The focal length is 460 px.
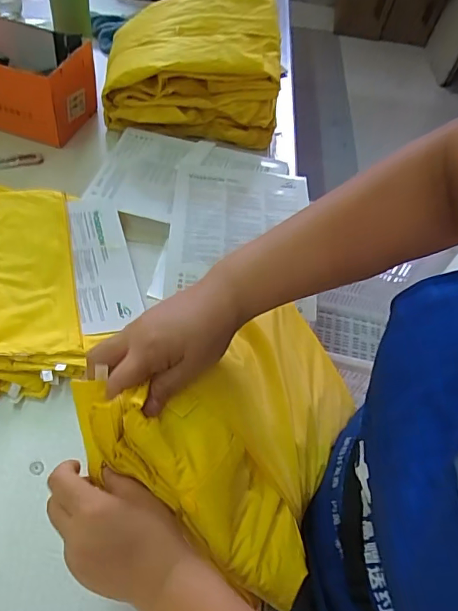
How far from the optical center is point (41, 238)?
1.982 feet

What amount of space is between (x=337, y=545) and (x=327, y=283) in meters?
0.21

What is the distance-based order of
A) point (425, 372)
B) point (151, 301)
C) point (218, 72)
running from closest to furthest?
1. point (425, 372)
2. point (151, 301)
3. point (218, 72)

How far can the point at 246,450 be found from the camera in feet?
1.21

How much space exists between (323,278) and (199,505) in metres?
0.21

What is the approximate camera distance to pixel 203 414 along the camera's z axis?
1.199 ft

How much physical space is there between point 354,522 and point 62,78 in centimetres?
75.0

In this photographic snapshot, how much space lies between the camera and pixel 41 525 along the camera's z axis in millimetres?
414

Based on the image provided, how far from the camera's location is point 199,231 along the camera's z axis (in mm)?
687

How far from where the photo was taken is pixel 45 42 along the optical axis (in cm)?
81.2

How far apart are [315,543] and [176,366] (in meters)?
0.22

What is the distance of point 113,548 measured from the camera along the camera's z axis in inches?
11.23

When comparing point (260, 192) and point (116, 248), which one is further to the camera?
point (260, 192)

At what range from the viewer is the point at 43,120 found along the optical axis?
0.75 meters

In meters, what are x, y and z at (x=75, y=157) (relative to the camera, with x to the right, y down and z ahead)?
(-0.268, -0.252, 0.802)

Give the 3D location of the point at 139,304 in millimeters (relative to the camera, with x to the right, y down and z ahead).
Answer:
(-121, 1, 603)

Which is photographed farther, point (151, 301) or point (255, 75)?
point (255, 75)

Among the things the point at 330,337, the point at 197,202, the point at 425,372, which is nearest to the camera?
the point at 425,372

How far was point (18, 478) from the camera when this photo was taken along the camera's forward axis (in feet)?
1.45

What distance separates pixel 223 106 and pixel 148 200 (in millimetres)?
245

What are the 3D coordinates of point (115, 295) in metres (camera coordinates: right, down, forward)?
(-0.152, -0.011, 0.600)

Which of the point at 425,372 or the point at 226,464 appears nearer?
the point at 425,372

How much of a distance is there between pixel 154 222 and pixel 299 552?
1.613 feet
